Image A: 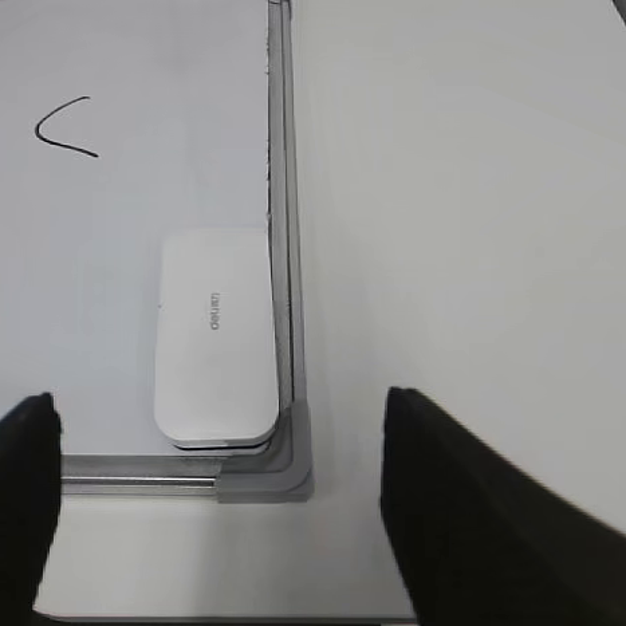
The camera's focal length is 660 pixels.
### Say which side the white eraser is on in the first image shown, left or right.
left

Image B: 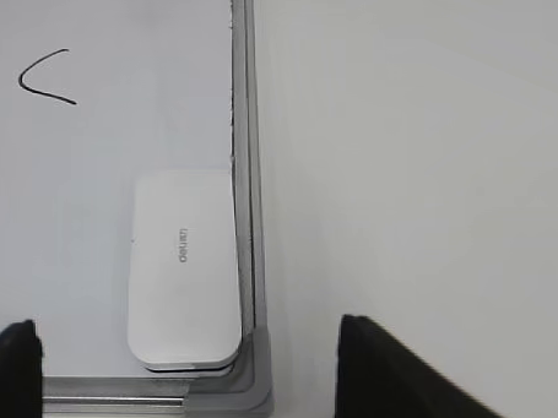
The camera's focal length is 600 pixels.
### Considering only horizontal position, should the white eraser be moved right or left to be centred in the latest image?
right

